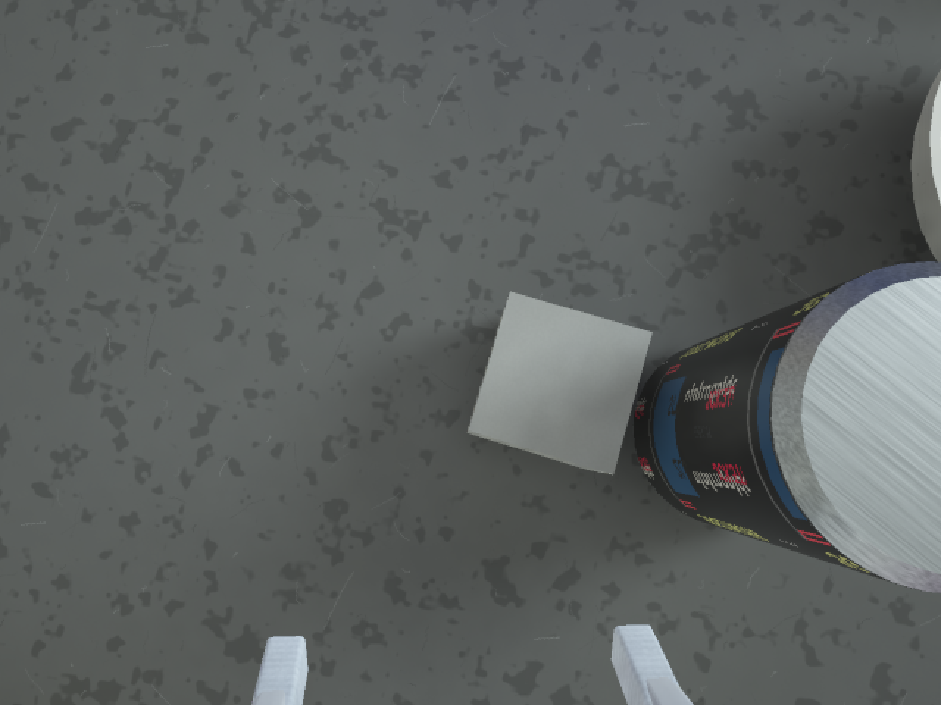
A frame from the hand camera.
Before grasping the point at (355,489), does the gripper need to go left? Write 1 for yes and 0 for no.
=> 1
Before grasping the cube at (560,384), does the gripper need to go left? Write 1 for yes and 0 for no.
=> 0
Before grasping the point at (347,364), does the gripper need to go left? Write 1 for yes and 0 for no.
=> 1
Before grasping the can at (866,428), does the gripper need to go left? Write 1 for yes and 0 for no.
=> 0
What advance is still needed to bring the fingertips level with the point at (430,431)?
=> Approx. 112mm.
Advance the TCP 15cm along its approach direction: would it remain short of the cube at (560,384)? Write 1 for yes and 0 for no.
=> 0
